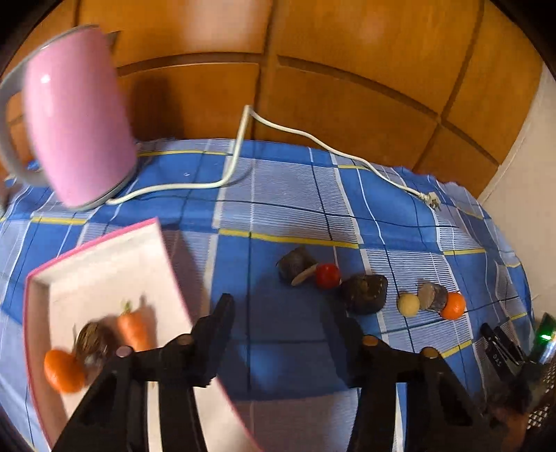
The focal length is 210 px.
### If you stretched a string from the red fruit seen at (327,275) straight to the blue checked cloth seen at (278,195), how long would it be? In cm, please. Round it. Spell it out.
Thirteen centimetres.

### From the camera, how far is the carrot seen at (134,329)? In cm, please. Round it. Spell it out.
Thirteen centimetres.

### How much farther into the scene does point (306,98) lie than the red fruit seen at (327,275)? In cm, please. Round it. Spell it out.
Eleven centimetres.

